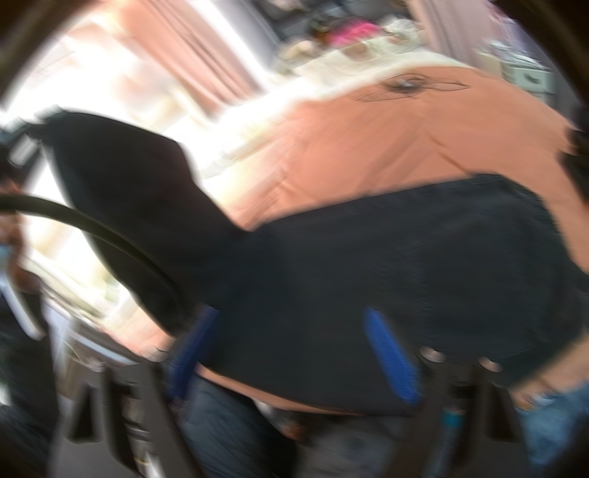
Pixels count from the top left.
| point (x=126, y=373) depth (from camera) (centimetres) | 5.9 |
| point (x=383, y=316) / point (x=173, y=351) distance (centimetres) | 9.2 |
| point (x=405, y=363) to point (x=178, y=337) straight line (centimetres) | 8.8 |
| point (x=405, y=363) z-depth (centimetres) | 6.8 |
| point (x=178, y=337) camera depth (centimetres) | 8.0 |
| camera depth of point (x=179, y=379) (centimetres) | 6.3 |
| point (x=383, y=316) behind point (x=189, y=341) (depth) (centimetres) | 2.0 |
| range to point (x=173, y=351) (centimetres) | 7.2 |
